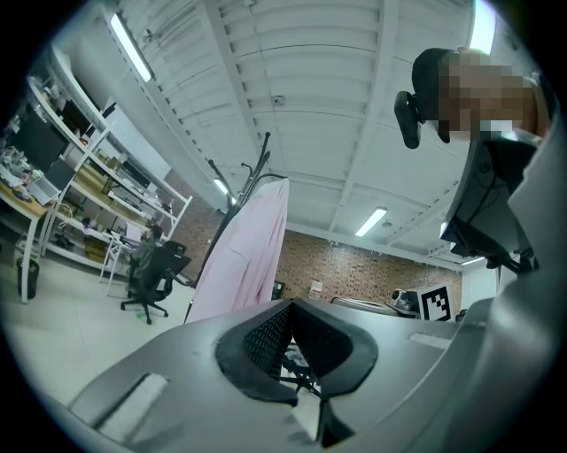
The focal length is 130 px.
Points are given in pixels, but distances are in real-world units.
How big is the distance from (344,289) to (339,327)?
3502 millimetres

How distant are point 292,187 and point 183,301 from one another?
11.591 feet

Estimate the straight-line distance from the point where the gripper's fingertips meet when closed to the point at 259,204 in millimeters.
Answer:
323

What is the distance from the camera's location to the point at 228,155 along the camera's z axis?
7.501ft

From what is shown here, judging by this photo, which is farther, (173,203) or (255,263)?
(173,203)

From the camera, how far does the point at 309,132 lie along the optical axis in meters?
1.50

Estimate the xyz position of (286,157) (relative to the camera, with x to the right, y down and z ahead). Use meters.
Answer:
(-0.008, -1.138, 2.015)

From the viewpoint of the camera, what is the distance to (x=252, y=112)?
141.2 centimetres

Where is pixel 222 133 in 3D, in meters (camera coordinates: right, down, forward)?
(-1.061, -1.574, 1.811)

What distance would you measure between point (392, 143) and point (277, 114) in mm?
1450

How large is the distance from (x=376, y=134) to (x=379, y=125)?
118mm

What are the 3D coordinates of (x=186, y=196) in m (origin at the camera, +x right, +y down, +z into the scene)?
(-3.339, -1.042, 3.775)

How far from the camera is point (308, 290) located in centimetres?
306.0

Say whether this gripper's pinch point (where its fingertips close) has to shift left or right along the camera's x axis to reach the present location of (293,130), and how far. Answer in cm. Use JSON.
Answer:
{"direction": "right", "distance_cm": 7.9}

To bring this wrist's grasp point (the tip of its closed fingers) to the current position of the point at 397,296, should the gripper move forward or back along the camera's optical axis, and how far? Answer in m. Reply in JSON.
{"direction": "forward", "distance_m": 0.067}

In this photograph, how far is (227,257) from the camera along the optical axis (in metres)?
0.30

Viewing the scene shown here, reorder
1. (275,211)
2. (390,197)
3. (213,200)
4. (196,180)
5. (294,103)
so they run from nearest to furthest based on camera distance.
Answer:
1. (275,211)
2. (294,103)
3. (390,197)
4. (196,180)
5. (213,200)

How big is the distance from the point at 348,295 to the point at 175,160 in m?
5.26

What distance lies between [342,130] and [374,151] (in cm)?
50.7

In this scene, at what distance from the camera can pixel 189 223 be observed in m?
4.23

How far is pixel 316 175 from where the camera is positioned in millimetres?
2172

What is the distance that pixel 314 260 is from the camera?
10.895ft

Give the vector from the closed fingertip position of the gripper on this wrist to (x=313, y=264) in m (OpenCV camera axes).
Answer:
(0.651, 0.882, 3.172)

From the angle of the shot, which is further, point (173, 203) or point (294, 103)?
point (173, 203)

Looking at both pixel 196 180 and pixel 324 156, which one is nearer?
pixel 324 156

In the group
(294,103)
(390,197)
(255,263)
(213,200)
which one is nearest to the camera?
(255,263)

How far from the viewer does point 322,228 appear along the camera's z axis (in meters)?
3.60
